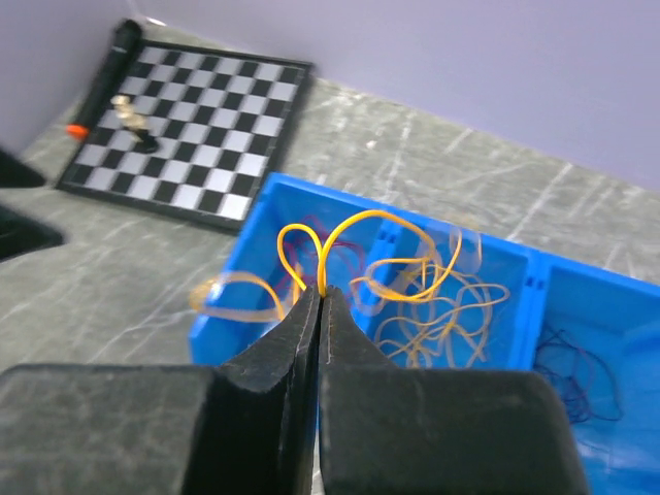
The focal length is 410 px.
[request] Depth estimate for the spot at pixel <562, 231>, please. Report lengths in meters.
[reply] About 0.536 m from the camera.
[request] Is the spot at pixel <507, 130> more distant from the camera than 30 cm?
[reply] yes
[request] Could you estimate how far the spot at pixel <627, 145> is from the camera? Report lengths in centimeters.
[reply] Roughly 51.6 cm.
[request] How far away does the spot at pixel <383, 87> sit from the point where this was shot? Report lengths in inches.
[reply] Approximately 24.9 in.
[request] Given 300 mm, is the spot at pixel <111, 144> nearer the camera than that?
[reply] no
